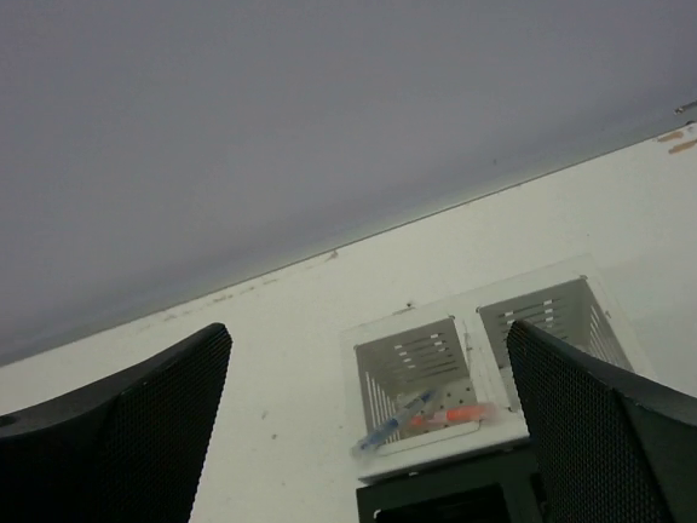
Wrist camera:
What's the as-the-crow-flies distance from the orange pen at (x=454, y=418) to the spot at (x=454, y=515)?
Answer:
Somewhere around 2.5 inches.
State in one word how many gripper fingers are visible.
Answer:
Two
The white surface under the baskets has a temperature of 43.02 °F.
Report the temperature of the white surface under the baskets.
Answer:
43.02 °F
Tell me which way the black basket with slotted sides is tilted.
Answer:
The slotted basket is white, not black.
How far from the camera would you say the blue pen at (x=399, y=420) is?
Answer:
Looks like 12.2 inches.
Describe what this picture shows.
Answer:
Two dark gripper fingers reach over a scuffed white surface with white slotted baskets, one holding a blue and an orange pen-like item, beside a plain greyish wall.
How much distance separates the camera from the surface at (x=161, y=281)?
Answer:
Depth: 25.7 inches.
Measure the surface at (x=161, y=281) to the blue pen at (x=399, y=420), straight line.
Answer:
Somewhere around 17.8 inches.
